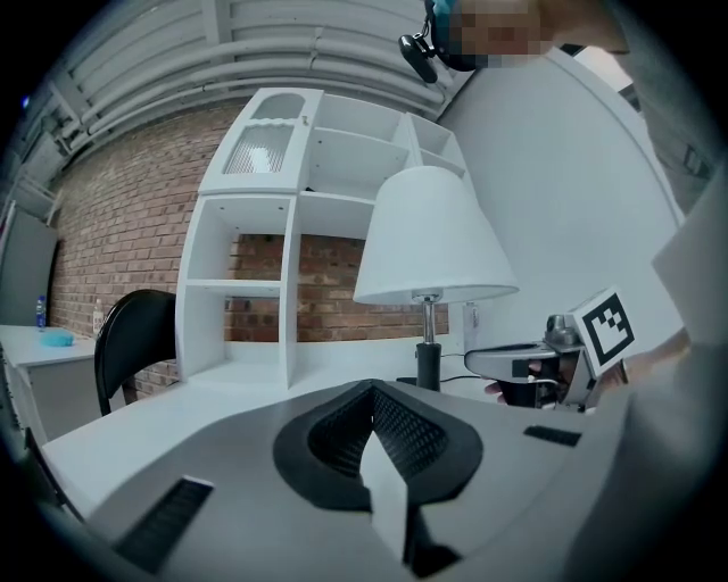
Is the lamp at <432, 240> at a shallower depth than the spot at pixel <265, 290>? Yep.
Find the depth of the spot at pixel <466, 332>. The spot at pixel <466, 332> is at a depth of 59.1 cm.
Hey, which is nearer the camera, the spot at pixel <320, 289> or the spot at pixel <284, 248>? Comparing the spot at pixel <320, 289> and the spot at pixel <284, 248>, the smaller distance from the camera belongs to the spot at pixel <284, 248>.
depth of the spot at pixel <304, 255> Seen from the camera, the spot at pixel <304, 255> lies at a depth of 69.6 cm.
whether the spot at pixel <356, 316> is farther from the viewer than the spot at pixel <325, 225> Yep.
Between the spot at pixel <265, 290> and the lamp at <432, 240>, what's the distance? The lamp at <432, 240> lies at a distance from the spot at pixel <265, 290> of about 42.7 cm.
